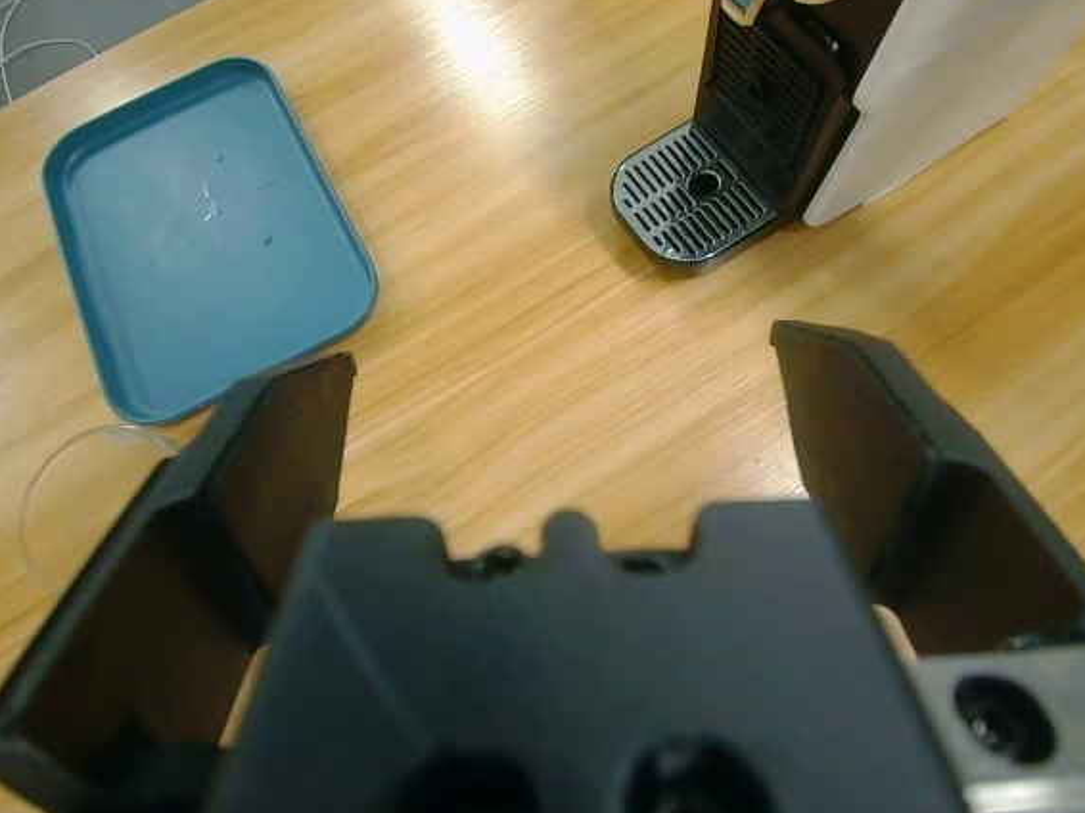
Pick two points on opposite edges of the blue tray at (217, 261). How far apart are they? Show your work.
Real span ≈ 16.9 cm
Edges: (76, 298), (323, 175)
Span in pixels = √((323 - 76)² + (298 - 175)²) = 276 px
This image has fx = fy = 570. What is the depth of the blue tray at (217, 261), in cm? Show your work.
Depth = focal length · real span / span in pixels = 570 · 16.9 / 276 = 34.9 cm
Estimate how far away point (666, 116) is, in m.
0.376
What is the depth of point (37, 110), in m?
0.401
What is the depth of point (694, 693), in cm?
4.4
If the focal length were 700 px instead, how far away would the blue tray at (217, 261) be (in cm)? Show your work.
Depth = focal length · real span / span in pixels = 700 · 16.9 / 276 = 42.9 cm
